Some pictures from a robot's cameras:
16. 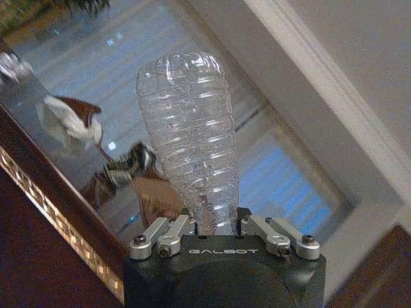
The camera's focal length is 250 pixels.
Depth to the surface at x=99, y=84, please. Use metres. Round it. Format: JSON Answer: {"estimate_m": 2.3}
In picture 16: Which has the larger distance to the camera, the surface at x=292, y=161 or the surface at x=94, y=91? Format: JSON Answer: {"estimate": "surface at x=292, y=161"}
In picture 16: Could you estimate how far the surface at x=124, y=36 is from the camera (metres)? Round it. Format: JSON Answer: {"estimate_m": 2.4}
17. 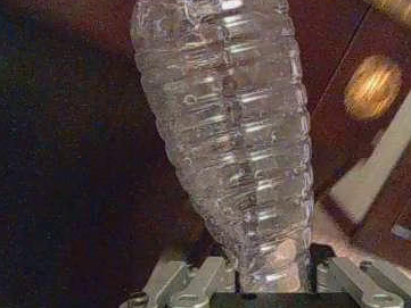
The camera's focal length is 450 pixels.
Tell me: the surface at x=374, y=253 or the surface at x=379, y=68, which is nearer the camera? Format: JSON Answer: {"estimate": "surface at x=379, y=68"}
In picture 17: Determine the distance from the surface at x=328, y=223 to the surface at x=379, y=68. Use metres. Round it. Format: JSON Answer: {"estimate_m": 2.0}
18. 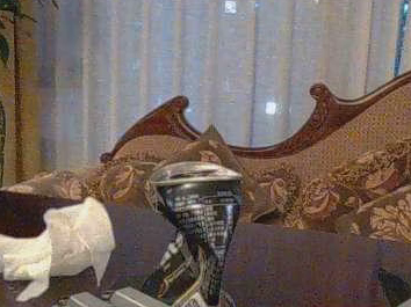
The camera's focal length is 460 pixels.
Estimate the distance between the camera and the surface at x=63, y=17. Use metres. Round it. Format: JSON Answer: {"estimate_m": 2.7}
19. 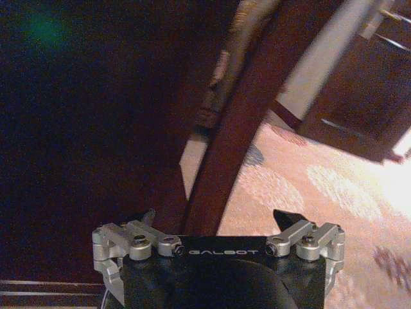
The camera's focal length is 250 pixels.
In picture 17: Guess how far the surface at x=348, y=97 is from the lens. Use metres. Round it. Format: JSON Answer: {"estimate_m": 0.3}
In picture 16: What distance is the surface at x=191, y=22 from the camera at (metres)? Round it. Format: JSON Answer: {"estimate_m": 2.5}
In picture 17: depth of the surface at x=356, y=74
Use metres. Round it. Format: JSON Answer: {"estimate_m": 0.3}
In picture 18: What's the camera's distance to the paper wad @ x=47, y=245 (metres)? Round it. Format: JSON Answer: {"estimate_m": 0.4}
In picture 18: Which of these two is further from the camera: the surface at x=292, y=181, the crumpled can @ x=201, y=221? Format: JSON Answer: {"estimate": "surface at x=292, y=181"}
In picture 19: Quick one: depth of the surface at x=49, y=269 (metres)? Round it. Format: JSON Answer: {"estimate_m": 0.4}
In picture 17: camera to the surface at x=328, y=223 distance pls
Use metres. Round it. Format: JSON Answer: {"estimate_m": 2.2}
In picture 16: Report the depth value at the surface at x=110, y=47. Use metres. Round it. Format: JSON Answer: {"estimate_m": 2.4}
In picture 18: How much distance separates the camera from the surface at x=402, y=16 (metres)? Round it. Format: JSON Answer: {"estimate_m": 2.1}
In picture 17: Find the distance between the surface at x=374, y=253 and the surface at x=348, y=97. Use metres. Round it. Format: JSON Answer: {"estimate_m": 1.9}
